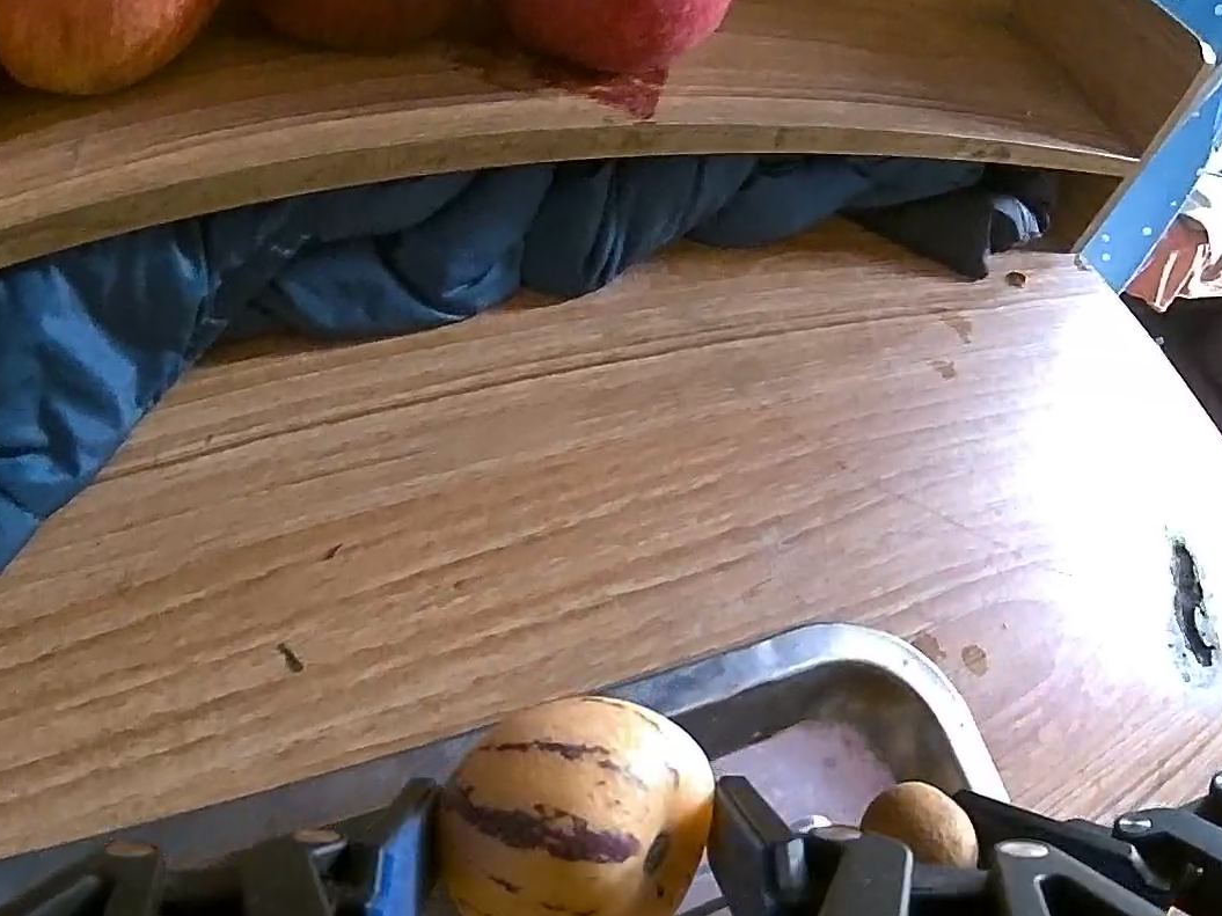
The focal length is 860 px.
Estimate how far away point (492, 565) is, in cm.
20.7
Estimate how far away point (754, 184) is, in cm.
26.0
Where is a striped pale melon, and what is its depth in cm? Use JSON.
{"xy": [577, 808], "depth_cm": 12.0}
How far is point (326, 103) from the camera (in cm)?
18.0
